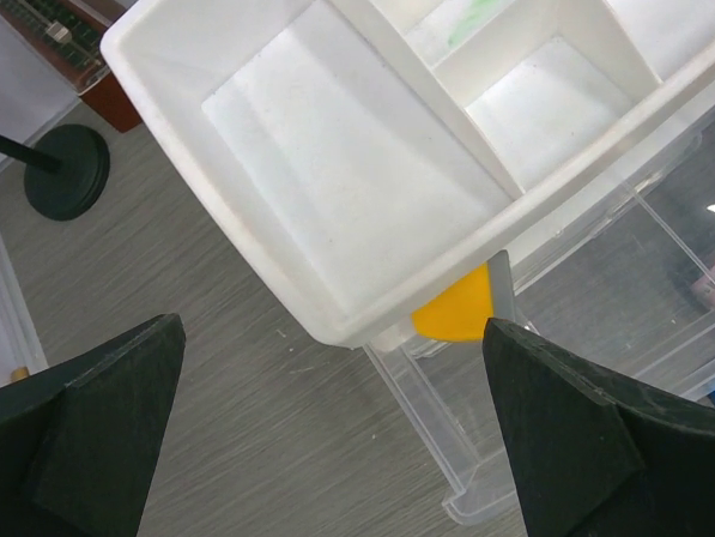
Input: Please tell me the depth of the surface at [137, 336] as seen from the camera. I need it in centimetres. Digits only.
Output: 12.0
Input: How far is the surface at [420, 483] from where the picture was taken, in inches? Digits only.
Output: 16.0
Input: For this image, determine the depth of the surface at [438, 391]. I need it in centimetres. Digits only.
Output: 41.5
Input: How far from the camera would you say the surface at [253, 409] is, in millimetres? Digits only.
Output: 456
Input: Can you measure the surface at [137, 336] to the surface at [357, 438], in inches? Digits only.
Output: 13.1
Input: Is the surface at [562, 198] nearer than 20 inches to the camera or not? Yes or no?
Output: Yes.
